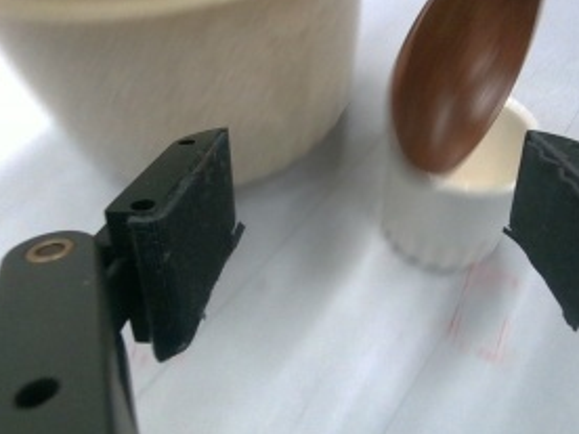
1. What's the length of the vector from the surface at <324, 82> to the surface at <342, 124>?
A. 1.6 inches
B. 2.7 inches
B
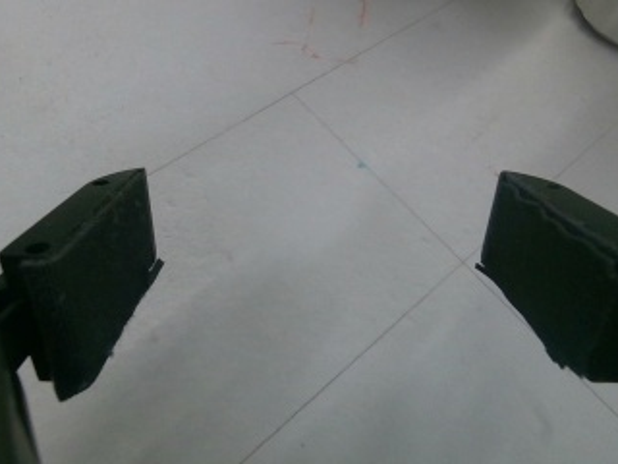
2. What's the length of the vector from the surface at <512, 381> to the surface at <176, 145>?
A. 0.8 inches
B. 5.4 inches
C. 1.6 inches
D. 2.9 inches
B
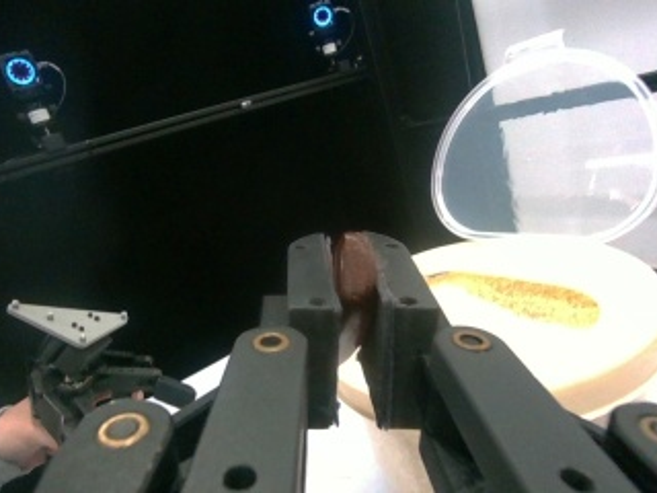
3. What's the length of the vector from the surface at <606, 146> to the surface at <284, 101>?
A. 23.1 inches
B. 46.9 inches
B
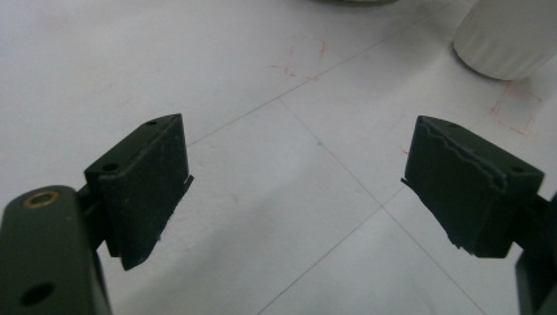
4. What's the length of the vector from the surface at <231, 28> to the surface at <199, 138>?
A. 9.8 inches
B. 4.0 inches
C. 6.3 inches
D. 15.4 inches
B
